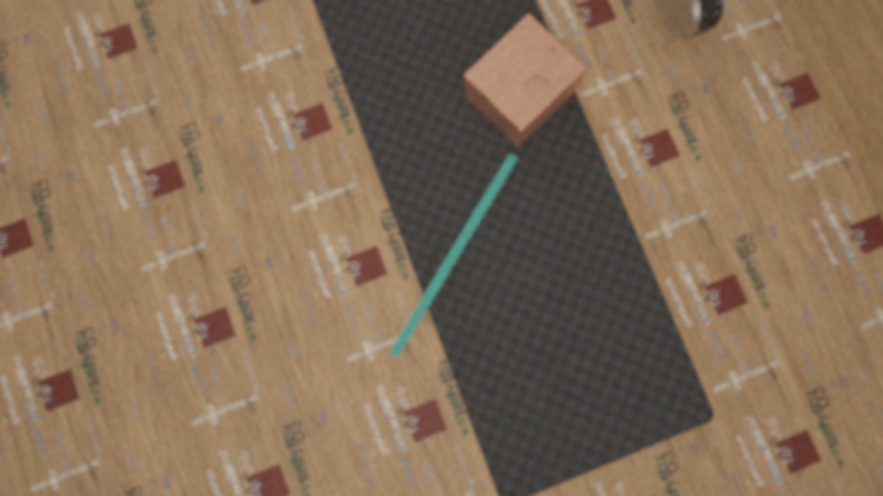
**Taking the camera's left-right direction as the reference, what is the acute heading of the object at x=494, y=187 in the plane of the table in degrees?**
59

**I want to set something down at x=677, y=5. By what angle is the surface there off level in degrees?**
90

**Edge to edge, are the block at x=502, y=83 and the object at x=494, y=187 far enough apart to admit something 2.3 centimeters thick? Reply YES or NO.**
NO

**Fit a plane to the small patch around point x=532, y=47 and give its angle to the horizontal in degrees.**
0

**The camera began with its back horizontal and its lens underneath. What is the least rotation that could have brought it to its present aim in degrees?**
6

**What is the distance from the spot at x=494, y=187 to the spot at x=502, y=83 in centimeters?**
10.8

